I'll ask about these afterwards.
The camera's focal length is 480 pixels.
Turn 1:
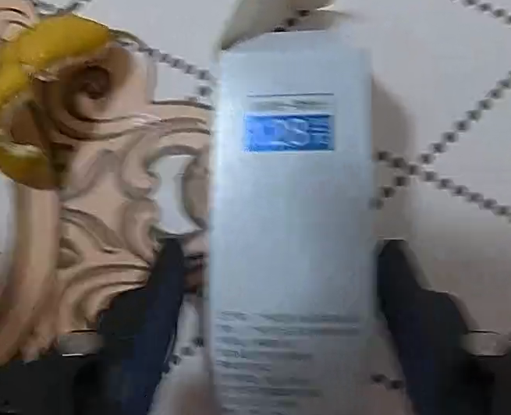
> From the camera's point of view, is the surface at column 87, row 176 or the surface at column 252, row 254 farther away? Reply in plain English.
The farther one is the surface at column 87, row 176.
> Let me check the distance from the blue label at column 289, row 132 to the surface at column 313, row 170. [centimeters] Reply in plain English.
0.9 cm
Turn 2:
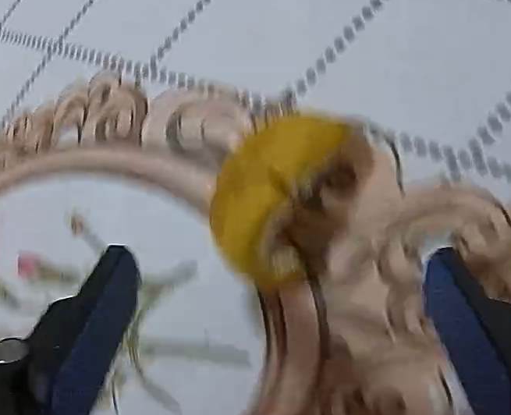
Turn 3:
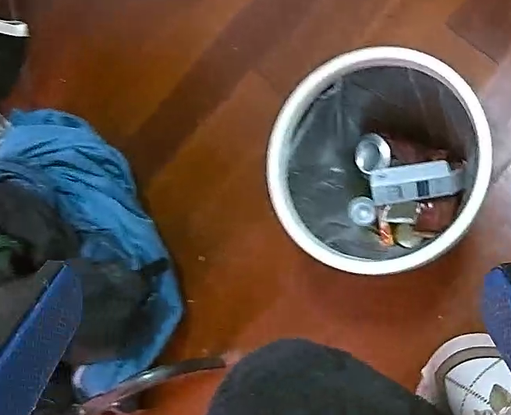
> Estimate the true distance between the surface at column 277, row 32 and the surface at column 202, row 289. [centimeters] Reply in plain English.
About 50.4 cm apart.
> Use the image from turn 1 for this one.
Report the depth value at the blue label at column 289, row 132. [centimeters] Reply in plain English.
Somewhere near 10.1 cm.
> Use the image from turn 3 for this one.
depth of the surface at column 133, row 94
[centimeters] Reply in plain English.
Roughly 104.0 cm.
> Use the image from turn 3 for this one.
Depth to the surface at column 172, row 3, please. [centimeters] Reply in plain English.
Estimated at 104.0 cm.
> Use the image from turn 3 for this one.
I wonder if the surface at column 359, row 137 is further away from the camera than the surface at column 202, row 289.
no
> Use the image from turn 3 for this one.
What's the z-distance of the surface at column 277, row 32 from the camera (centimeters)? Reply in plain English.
That's 88.7 cm.
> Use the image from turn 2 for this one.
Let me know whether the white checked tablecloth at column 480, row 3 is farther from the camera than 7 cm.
yes
